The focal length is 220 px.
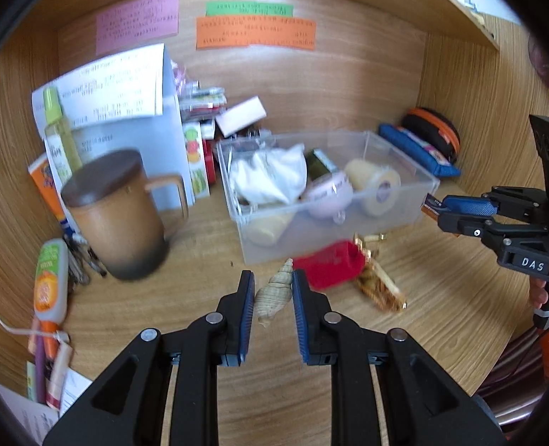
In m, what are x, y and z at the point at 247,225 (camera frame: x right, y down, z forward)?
(-0.022, 0.002, 0.177)

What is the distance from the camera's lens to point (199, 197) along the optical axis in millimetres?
306

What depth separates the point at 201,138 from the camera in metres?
0.254

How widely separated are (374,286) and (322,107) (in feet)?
1.172

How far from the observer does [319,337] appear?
2.73 inches

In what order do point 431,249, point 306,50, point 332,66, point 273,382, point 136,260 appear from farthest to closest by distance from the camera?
1. point 332,66
2. point 306,50
3. point 431,249
4. point 136,260
5. point 273,382

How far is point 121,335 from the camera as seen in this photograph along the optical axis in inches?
5.84

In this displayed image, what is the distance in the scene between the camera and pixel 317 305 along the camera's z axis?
3.37 inches

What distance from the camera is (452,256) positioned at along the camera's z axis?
0.227 metres

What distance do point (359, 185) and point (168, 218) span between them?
0.254m

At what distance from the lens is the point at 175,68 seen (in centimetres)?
22.2

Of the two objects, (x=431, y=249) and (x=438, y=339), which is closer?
(x=438, y=339)

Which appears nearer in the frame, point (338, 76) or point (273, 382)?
point (273, 382)

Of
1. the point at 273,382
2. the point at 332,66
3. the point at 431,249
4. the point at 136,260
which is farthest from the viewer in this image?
the point at 332,66

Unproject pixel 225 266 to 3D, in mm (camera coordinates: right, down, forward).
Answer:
(-51, 45, 219)

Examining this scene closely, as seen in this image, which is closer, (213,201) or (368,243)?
(368,243)

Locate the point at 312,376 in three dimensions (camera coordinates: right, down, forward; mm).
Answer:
(30, 121, 139)

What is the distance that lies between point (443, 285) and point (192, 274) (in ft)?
0.944

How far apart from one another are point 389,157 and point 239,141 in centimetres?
22.9

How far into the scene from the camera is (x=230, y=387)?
130 mm

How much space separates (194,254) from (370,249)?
0.203 metres

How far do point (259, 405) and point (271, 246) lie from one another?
143 millimetres

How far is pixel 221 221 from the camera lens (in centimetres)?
26.9
